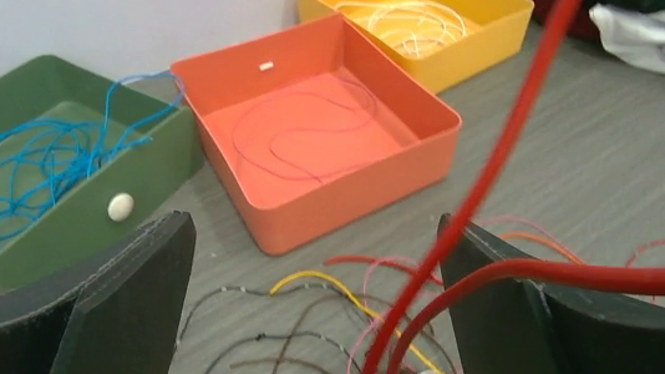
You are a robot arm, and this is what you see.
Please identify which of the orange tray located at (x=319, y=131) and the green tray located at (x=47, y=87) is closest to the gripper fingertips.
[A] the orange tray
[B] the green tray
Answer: A
